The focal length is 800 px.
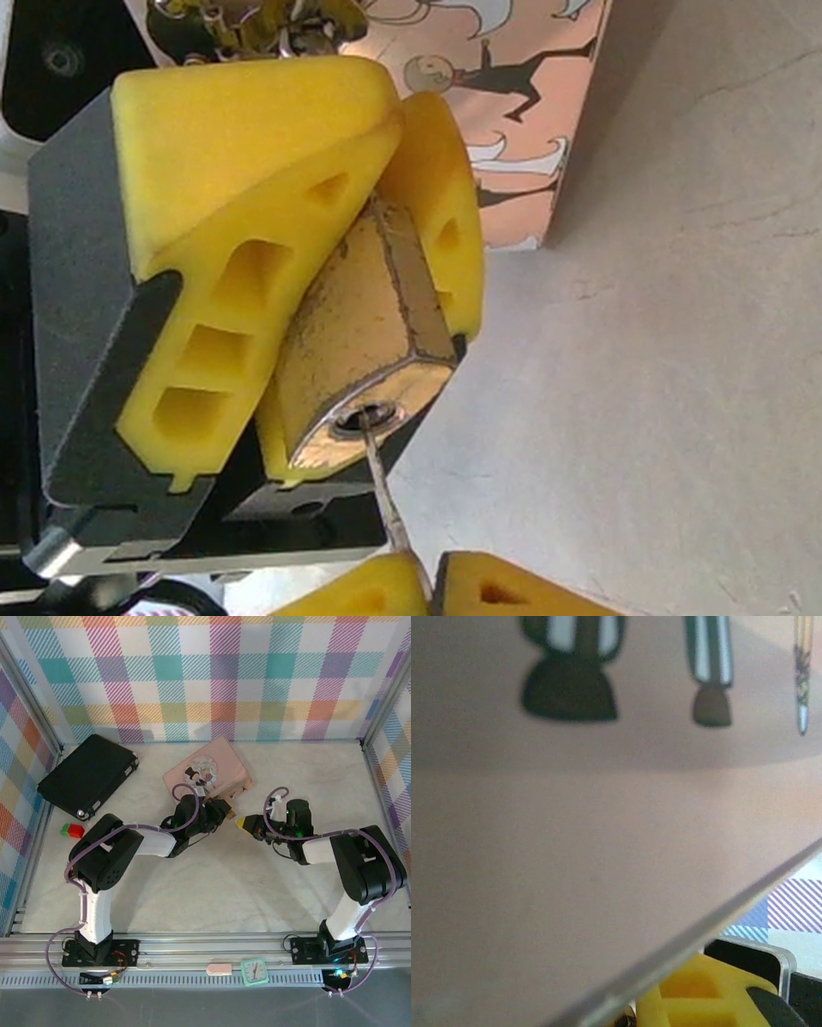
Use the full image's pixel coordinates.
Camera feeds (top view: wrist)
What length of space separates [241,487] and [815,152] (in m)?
0.126

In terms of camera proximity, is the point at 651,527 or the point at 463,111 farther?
the point at 651,527

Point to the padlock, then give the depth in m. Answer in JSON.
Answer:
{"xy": [358, 343], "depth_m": 0.101}

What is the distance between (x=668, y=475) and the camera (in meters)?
0.189

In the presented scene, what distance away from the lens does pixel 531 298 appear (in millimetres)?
254

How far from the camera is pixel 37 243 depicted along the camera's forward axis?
12.2cm

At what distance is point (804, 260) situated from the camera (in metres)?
0.157

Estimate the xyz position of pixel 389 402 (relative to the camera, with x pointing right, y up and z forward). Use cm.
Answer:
(-0.3, -1.2, 10.3)

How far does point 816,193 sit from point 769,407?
4.4cm

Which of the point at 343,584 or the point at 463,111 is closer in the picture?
the point at 343,584

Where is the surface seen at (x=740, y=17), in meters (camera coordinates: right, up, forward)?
(0.074, 0.065, 0.178)

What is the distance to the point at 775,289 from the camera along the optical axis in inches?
6.41

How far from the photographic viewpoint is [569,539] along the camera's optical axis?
0.225 m

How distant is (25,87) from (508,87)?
96 mm

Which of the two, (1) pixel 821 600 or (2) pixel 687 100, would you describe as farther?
(2) pixel 687 100

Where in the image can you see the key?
[384,501]

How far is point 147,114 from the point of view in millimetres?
104

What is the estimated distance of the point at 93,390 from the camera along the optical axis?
0.330 feet

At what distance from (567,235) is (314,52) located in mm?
123
